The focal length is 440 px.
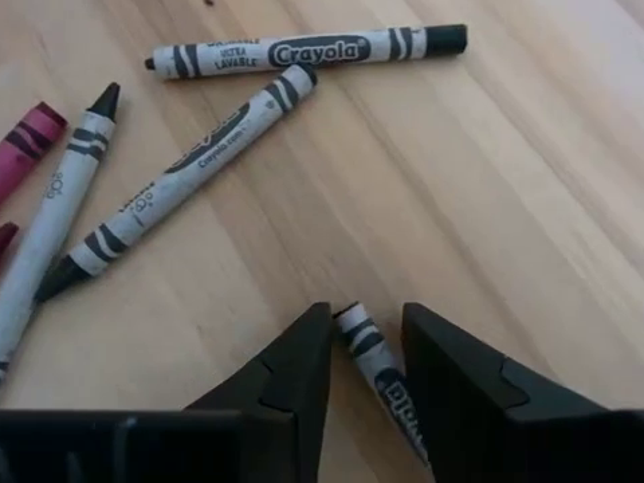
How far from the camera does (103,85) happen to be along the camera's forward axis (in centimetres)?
12.3

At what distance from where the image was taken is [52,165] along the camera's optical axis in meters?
0.12

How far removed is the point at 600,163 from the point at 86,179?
141 mm

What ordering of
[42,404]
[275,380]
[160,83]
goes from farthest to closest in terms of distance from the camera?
1. [160,83]
2. [42,404]
3. [275,380]

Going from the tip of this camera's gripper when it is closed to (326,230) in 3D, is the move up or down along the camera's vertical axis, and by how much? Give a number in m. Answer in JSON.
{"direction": "up", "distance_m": 0.022}

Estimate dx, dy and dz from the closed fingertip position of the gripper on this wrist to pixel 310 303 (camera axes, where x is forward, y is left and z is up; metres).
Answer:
(0.002, 0.015, 0.003)

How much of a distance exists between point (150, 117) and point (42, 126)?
27mm

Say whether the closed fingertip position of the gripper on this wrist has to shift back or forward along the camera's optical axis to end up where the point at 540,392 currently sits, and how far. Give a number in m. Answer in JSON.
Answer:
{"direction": "back", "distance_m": 0.046}

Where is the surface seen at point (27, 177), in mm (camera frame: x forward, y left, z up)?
(116, 78, 17)

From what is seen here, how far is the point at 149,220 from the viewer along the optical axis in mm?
111

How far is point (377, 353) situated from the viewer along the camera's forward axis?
0.348 feet

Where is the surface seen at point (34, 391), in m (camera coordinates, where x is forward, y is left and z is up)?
(0.104, 0.069, -0.036)

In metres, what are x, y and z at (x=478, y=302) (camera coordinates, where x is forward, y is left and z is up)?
(0.112, -0.041, -0.016)

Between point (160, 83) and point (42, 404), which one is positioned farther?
point (160, 83)

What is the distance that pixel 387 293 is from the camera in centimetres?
11.2

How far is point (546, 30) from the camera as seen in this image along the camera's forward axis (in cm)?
13.2

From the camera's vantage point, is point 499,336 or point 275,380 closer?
point 275,380

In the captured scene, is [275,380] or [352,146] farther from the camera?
[352,146]

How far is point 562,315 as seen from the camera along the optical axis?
0.368 ft

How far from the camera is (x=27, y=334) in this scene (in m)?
0.11

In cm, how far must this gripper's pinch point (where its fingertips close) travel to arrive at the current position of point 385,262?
1.5

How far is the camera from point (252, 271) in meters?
0.11

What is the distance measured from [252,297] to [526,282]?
0.236ft

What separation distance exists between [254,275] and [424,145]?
5.9cm

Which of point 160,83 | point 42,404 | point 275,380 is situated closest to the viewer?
point 275,380

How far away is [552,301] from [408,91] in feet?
0.23
